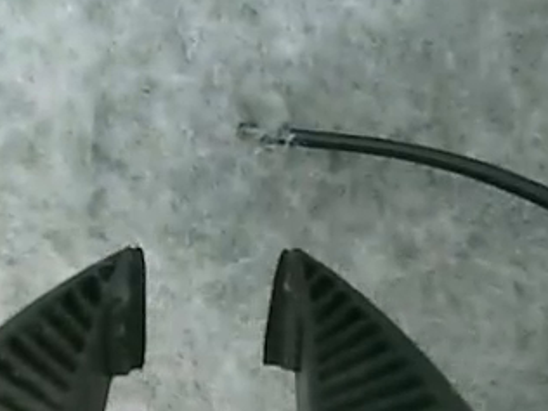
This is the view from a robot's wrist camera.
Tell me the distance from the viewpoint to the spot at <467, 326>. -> ~16.6 cm
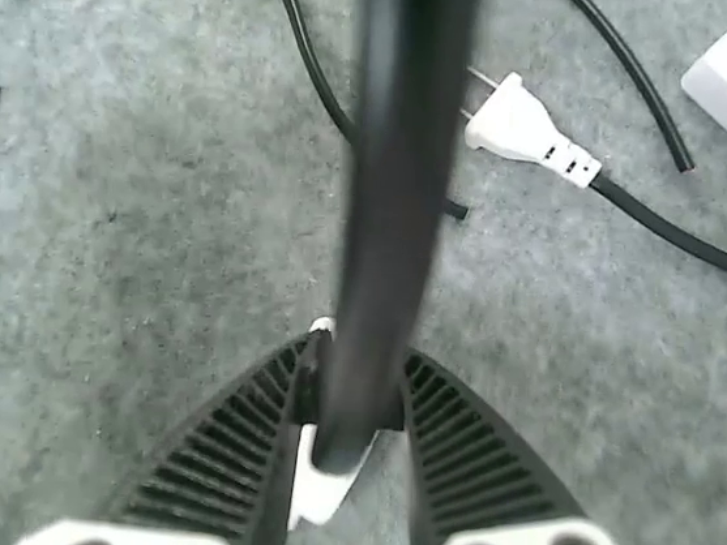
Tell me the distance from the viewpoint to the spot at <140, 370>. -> ~19.2 cm
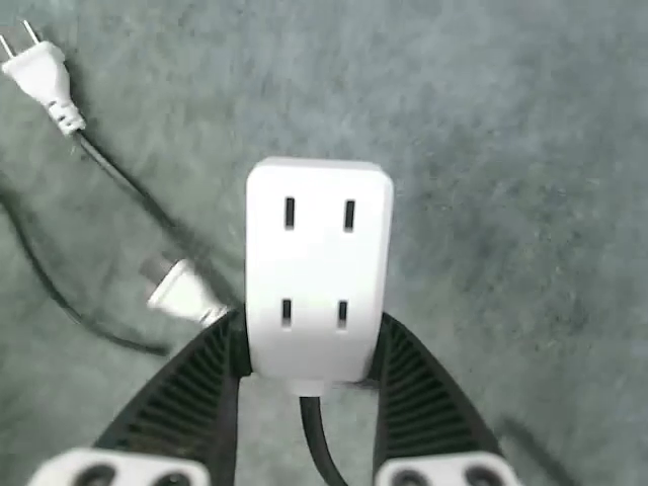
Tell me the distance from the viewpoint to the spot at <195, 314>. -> ~20.2 cm
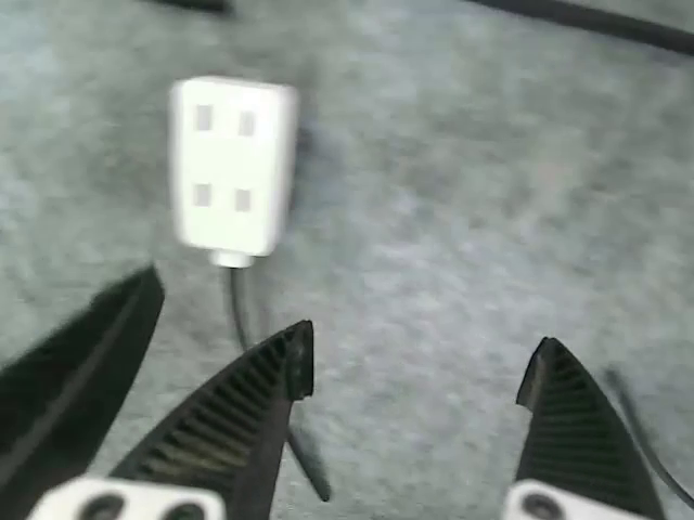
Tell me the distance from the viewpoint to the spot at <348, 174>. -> ~16.5 cm
